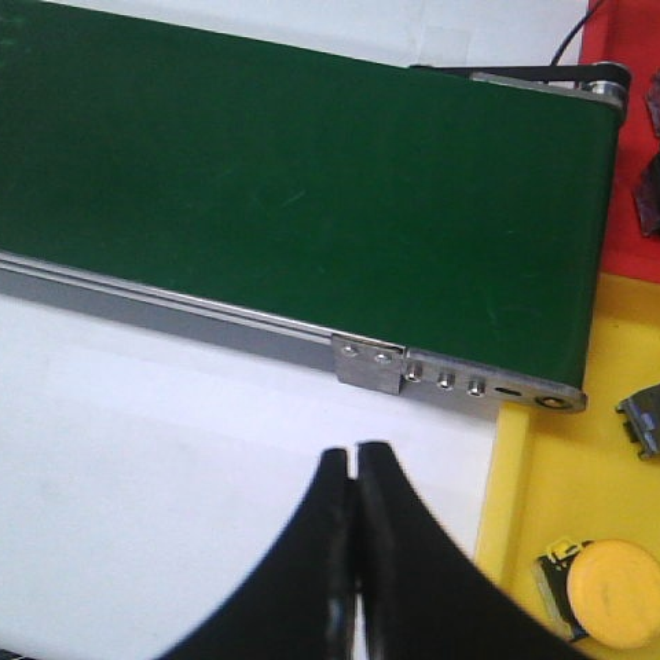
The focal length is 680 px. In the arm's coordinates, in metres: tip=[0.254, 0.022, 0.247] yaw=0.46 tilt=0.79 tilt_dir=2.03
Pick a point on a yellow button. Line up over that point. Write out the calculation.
Yellow button: pixel (619, 590)
Going straight down, the gripper lands at: (371, 584)
Error right in the image ≈ 0.092 m
Error up in the image ≈ -0.008 m
Image right, in the arm's axes = (cos(yaw), sin(yaw)) = (cos(0.46), sin(0.46)) = (0.896, 0.444)
Image up, in the arm's axes = (-sin(yaw), cos(yaw)) = (-0.444, 0.896)
Move = error right × image right + error up × image up = 0.092 × (0.896, 0.444) + (-0.008) × (-0.444, 0.896) = (0.086, 0.034) m
New position = tip + move = (0.254, 0.022) + (0.086, 0.034) = (0.340, 0.056) m
Distance to move = √(0.086² + 0.034²) = 0.092 m
Lined up before the move (within 0.02 m)? 0.092 ≥ 0.02, so no
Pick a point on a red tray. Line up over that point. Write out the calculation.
Red tray: pixel (644, 35)
Going straight down, the gripper lands at: (371, 584)
Error right in the image ≈ 0.187 m
Error up in the image ≈ 0.328 m
Image right, in the arm's axes = (cos(yaw), sin(yaw)) = (cos(0.46), sin(0.46)) = (0.896, 0.444)
Image up, in the arm's axes = (-sin(yaw), cos(yaw)) = (-0.444, 0.896)
Move = error right × image right + error up × image up = 0.187 × (0.896, 0.444) + 0.328 × (-0.444, 0.896) = (0.022, 0.377) m
New position = tip + move = (0.254, 0.022) + (0.022, 0.377) = (0.276, 0.399) m
Distance to move = √(0.022² + 0.377²) = 0.378 m
Lined up before the move (within 0.02 m)? 0.378 ≥ 0.02, so no
